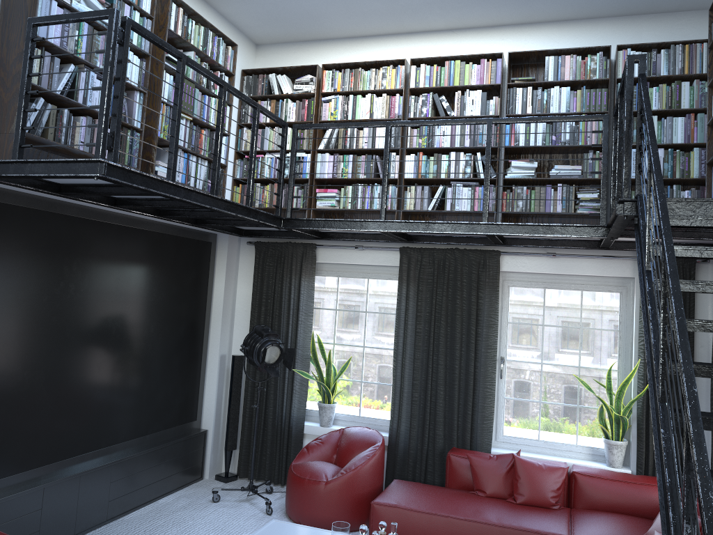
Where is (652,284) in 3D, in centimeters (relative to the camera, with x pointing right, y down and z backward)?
(134, 19, -278)

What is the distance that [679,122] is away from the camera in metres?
5.02

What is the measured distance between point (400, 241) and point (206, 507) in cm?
291

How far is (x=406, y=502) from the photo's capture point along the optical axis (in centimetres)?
470

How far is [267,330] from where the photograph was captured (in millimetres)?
5512

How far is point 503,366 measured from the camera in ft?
18.5

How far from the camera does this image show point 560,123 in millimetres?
5331

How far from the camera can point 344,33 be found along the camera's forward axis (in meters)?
6.25

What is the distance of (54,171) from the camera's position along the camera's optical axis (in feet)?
11.0

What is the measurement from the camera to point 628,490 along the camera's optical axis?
15.5 feet

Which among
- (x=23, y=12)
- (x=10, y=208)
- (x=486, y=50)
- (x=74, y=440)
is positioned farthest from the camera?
(x=486, y=50)

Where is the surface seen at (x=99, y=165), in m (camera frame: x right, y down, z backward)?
(-1.36, -0.41, -3.27)

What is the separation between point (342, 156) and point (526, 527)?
3.53 metres

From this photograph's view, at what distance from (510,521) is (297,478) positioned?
1.73 m

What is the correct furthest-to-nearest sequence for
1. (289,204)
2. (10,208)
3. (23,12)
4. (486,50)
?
(486,50) > (289,204) > (10,208) > (23,12)

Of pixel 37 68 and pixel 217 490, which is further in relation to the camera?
pixel 217 490

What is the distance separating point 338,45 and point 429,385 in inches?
139

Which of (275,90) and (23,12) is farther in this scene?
(275,90)

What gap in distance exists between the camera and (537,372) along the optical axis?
5.58 meters

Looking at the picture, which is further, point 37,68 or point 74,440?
point 74,440

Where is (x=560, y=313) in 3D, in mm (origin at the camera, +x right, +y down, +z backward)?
(1842, 634, -5560)

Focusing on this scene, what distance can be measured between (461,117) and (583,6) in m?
1.40

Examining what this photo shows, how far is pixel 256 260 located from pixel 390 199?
5.19 ft
